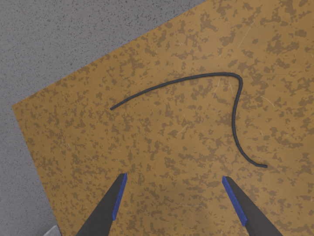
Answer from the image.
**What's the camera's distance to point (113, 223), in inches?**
~13.2 in.

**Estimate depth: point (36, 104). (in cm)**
~34.8 cm.

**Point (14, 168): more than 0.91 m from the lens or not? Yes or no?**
Yes.

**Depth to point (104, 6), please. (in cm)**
~108.2 cm.

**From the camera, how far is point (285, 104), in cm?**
~22.6 cm.

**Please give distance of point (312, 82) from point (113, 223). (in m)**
~0.467 m.

